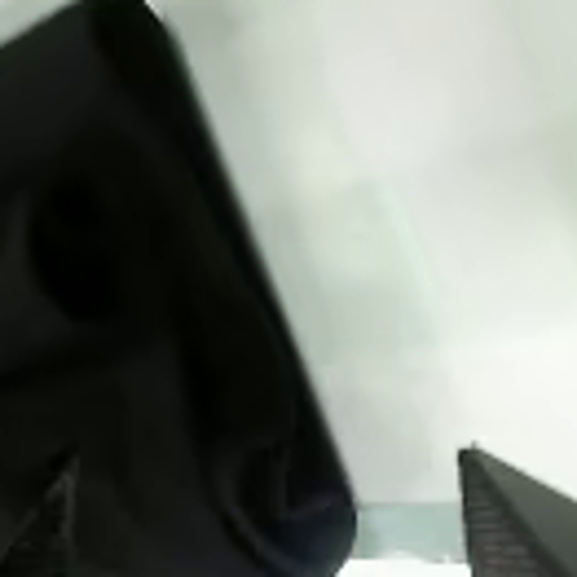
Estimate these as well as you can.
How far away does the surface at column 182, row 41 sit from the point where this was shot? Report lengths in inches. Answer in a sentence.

That's 9.7 in.

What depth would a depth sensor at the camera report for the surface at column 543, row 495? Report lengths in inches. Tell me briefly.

About 6.7 in.

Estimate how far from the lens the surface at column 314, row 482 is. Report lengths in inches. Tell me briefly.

Estimated at 11.1 in.

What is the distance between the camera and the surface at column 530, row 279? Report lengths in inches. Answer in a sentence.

Its depth is about 8.5 in.

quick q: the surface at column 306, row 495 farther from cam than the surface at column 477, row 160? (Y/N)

Y

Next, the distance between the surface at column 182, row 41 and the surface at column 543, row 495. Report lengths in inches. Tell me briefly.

~5.5 in

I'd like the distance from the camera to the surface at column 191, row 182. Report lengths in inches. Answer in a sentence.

The camera is 9.9 in from the surface at column 191, row 182.

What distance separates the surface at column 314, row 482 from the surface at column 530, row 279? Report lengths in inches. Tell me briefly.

approx 3.9 in

